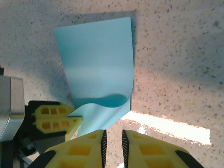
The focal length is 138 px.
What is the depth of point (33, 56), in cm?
24.8
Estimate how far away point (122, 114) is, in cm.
16.9
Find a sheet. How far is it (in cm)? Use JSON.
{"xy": [98, 59], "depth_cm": 17.2}
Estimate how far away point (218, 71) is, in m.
0.11
